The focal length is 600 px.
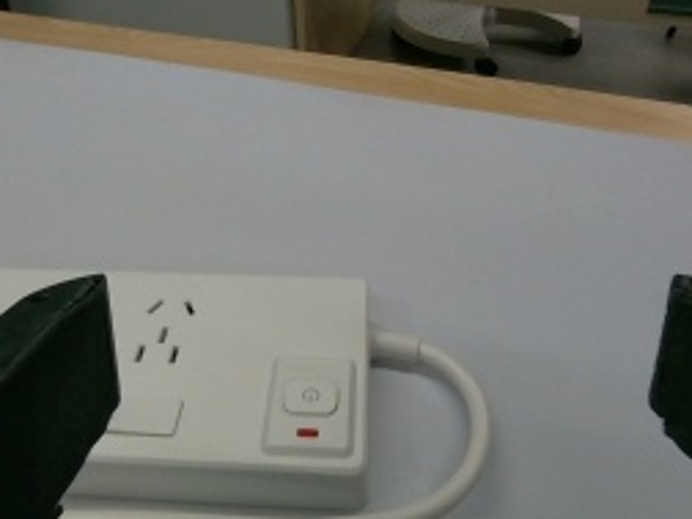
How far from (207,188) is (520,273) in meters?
0.174

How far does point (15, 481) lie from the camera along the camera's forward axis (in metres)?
0.066

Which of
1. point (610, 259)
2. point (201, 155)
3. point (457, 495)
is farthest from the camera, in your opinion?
point (201, 155)

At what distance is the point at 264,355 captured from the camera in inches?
8.46

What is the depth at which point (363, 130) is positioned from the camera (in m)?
0.377

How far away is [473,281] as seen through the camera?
0.276 meters

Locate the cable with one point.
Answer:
(479,429)

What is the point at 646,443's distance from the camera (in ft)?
0.701

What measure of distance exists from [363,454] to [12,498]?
0.437ft

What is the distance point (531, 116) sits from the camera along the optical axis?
16.72 inches

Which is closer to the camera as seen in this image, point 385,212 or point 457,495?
point 457,495

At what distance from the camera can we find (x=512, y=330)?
9.98 inches

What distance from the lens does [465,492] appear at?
0.182 meters

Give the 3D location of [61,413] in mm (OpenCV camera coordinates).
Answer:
(-36, 20, 75)

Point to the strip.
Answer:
(229,374)

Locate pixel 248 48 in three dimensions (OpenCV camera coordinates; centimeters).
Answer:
(-8.6, -18.6, 52.2)

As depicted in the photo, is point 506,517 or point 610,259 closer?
point 506,517

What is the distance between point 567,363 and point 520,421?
3.5cm

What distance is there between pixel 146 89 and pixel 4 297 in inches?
9.14
